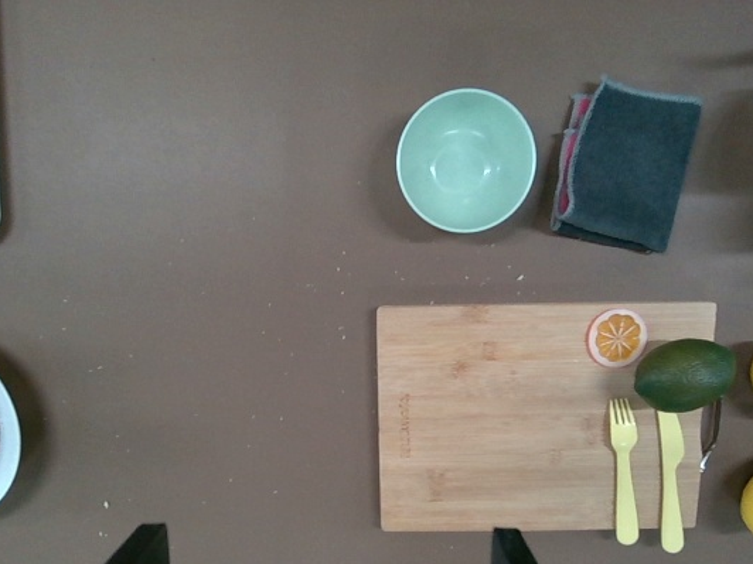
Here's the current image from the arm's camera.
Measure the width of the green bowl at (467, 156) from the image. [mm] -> 119 millimeters.
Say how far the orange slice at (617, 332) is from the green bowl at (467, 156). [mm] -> 222 millimeters.
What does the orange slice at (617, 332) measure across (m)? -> 0.056 meters.
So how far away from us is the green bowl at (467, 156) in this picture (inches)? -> 19.9 inches.
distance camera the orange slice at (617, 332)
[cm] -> 52.6 centimeters.
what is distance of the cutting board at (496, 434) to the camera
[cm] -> 55.3 centimeters.
